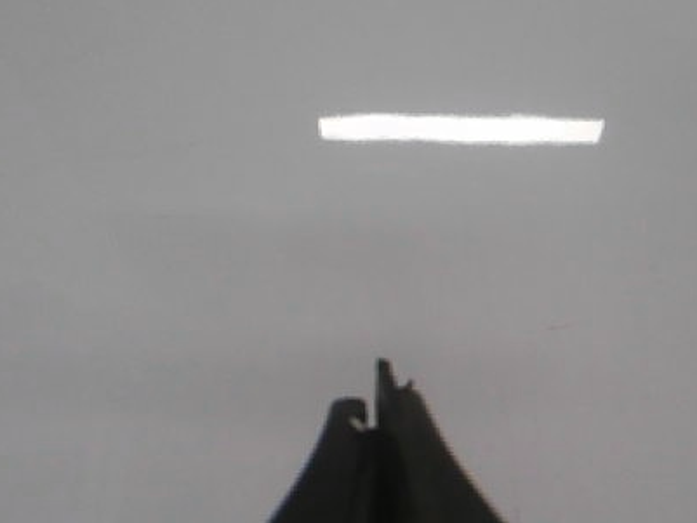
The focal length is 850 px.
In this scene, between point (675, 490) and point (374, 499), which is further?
point (675, 490)

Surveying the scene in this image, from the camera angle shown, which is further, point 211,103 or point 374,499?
point 211,103

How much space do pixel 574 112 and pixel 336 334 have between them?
0.16 m

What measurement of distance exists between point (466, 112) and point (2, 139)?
228mm

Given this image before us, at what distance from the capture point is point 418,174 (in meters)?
0.42

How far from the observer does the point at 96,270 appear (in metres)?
0.43

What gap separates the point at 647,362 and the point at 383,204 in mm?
150

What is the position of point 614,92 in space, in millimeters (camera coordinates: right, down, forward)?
(128, -81, 408)

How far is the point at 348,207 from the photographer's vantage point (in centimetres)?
41.9

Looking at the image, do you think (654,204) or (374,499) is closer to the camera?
(374,499)

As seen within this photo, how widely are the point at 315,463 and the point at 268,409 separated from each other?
0.34 metres

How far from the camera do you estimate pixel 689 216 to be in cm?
41.1

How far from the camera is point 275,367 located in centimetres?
42.8

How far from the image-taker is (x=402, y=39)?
0.41 meters

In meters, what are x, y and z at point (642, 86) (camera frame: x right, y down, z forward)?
(0.141, -0.084, 0.407)

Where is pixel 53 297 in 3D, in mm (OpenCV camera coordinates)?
(-146, 18, 430)

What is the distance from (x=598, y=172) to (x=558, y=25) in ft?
0.24

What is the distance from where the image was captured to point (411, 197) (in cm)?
41.7

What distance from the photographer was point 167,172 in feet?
1.39

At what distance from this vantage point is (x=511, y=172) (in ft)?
1.36

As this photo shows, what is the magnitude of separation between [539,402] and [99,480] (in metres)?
0.22
